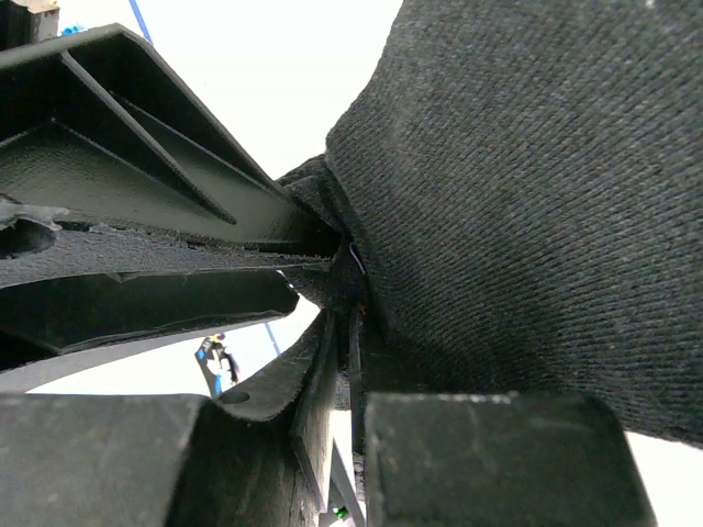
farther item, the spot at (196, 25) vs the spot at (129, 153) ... The spot at (196, 25)
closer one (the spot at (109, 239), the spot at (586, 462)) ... The spot at (586, 462)
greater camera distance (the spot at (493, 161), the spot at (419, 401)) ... The spot at (493, 161)
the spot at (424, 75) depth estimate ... 85 millimeters
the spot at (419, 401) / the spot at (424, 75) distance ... 71 millimeters
